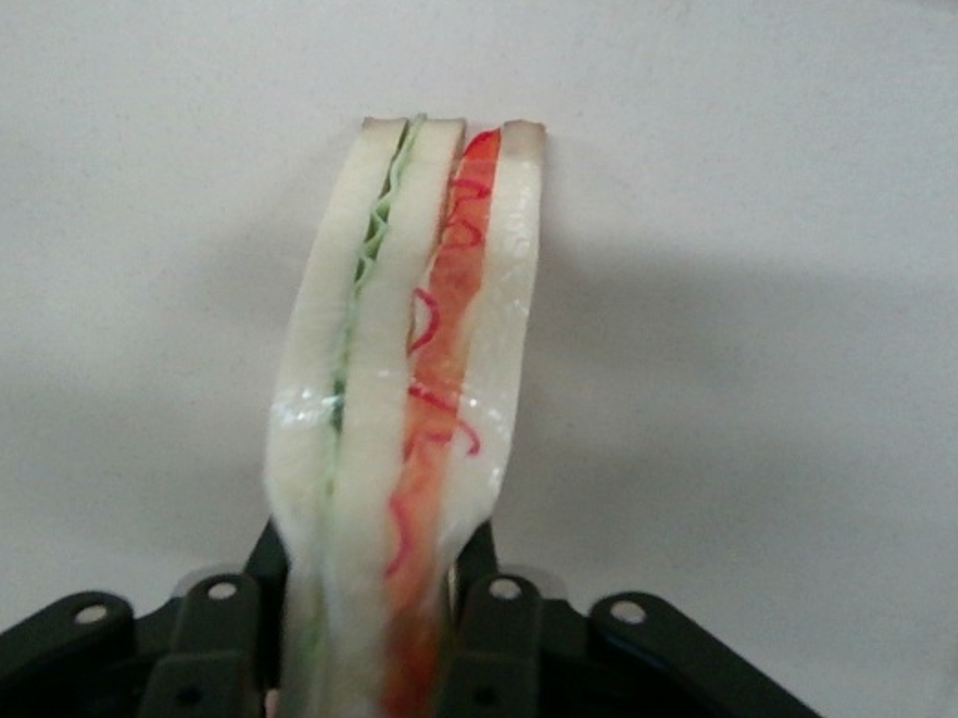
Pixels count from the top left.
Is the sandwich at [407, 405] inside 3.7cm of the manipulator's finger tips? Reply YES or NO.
NO
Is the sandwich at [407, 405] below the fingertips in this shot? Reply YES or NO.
NO
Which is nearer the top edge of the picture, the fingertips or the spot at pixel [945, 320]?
the spot at pixel [945, 320]
